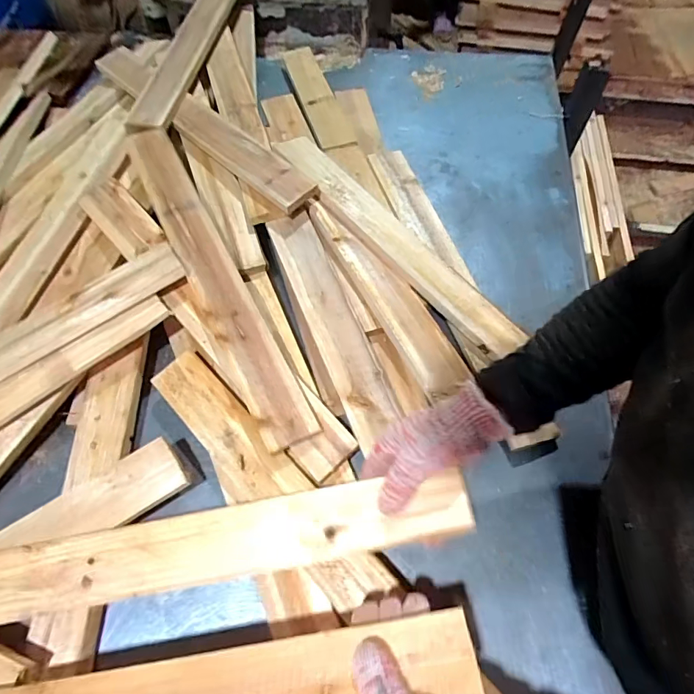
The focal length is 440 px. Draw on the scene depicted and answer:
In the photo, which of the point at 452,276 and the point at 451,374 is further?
the point at 452,276

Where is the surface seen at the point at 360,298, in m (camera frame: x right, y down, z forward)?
(0.018, -0.062, 0.572)

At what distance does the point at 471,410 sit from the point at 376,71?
0.787 metres

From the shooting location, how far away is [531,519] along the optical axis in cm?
47.3

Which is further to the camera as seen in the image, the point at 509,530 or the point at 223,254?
the point at 223,254

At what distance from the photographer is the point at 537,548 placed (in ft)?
1.503

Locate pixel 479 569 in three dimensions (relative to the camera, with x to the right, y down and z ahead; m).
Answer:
(0.134, 0.225, 0.448)

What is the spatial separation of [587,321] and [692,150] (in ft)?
7.232

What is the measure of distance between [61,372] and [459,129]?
0.712 metres

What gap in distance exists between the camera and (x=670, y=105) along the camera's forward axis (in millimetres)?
1839

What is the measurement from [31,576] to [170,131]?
0.593 metres

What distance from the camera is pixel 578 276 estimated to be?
0.621 metres

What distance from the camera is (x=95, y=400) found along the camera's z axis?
511mm

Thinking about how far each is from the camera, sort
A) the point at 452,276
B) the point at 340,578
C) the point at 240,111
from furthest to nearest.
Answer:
1. the point at 240,111
2. the point at 452,276
3. the point at 340,578

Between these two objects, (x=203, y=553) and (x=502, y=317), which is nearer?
(x=203, y=553)

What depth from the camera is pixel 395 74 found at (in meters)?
0.882

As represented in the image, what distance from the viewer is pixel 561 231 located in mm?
672

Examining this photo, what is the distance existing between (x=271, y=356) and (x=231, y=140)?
1.161 ft

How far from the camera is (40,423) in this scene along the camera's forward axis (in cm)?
49.6

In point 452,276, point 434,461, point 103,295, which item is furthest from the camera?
point 452,276

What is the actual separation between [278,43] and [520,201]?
63.6cm

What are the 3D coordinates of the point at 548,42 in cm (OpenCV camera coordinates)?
(71.3, -108.0, 156.9)

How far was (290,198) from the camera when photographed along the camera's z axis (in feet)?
1.967
